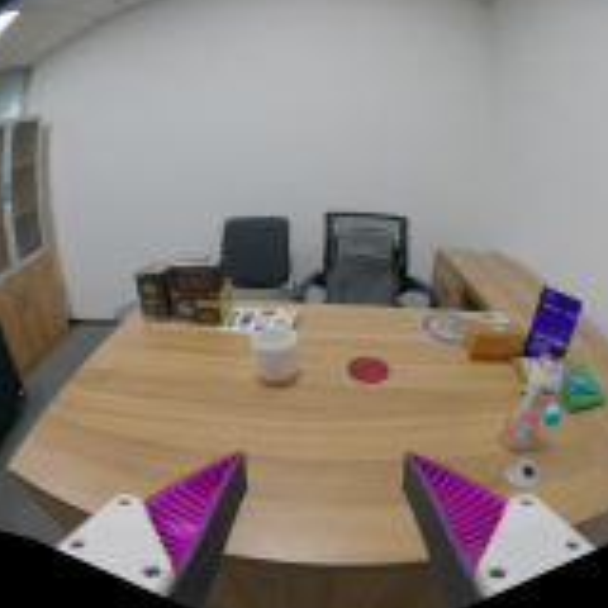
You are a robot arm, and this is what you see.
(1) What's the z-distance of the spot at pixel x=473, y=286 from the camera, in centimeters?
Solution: The depth is 116.4 cm.
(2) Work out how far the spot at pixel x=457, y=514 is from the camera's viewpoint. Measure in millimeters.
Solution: About 92 mm.
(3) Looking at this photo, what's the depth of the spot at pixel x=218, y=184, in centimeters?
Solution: Its depth is about 190.6 cm.
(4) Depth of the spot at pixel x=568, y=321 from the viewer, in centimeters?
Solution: It's 62.4 cm away.
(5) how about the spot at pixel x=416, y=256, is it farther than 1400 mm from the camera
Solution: yes
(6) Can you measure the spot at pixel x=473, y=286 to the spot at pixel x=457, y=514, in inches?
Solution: Roughly 48.6 in.
